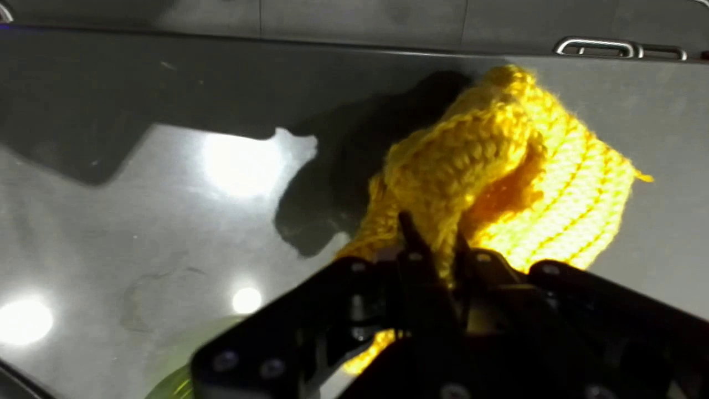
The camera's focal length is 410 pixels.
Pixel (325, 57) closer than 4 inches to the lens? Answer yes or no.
no

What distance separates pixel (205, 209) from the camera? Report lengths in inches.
8.3 inches

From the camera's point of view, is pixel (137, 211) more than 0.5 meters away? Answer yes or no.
no

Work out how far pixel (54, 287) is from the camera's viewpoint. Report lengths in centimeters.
20.0 centimeters

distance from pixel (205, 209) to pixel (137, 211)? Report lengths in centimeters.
3.1 centimeters

